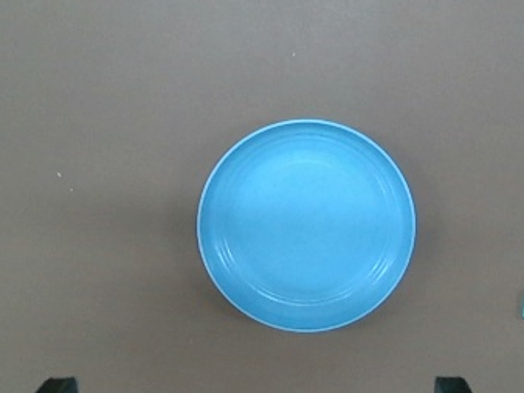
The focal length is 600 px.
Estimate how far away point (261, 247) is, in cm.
56.5
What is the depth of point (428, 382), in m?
0.591
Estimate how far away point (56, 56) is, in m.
0.546
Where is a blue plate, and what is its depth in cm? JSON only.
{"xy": [307, 212], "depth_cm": 56.2}
